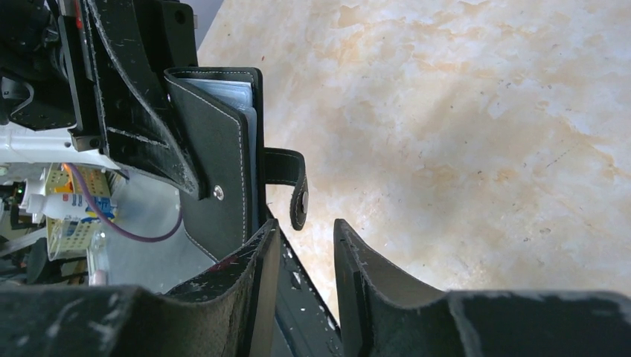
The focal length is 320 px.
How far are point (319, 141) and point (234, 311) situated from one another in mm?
331

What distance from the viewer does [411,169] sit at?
0.299m

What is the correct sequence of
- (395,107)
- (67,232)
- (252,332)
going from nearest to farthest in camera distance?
(252,332)
(395,107)
(67,232)

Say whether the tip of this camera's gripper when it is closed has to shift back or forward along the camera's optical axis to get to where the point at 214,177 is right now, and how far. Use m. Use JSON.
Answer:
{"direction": "forward", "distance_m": 0.022}

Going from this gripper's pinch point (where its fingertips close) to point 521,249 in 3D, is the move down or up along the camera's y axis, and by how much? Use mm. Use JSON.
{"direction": "down", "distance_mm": 30}

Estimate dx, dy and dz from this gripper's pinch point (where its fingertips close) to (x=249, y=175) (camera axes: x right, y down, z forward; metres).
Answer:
(-0.027, -0.023, 0.002)

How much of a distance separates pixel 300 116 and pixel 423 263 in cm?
23.3

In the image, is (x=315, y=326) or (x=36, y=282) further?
(x=36, y=282)

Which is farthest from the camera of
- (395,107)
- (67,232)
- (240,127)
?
(67,232)

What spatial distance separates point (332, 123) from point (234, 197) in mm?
230

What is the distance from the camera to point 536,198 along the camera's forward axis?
0.231 meters

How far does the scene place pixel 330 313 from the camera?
0.332 m

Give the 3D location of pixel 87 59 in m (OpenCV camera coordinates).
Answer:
(-0.132, -0.071, 0.184)

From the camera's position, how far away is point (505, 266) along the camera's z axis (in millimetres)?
237

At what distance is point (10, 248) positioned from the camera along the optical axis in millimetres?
2396

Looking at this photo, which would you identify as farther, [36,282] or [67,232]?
[36,282]

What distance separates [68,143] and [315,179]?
311 mm

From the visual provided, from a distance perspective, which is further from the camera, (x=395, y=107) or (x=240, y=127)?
(x=395, y=107)

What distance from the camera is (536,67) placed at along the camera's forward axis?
24.4 centimetres

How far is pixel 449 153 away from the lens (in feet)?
0.913

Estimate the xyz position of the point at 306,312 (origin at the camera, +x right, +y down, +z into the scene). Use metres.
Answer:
(-0.011, 0.144, 0.351)

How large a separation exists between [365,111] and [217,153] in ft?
0.719

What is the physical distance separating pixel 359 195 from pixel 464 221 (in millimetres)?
106

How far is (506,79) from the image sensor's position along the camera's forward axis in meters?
0.258

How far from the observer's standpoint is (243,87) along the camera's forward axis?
0.516 ft

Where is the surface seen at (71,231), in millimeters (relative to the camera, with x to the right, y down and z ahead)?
(-589, 123, 768)

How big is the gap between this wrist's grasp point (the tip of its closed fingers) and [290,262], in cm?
24.4
